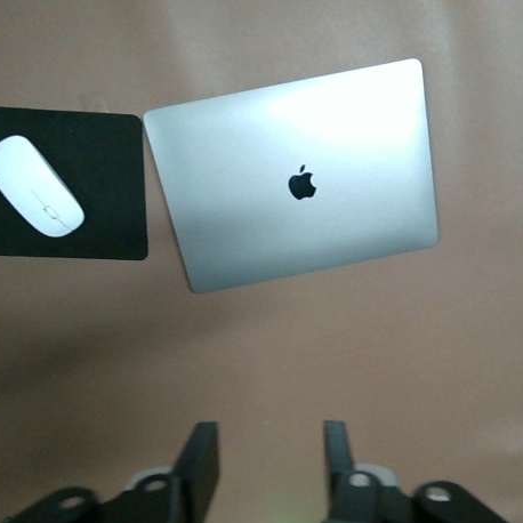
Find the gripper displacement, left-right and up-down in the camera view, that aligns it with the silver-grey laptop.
Right: 1.5 cm, then up: 14.8 cm
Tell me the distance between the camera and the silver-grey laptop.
Around 49.8 cm
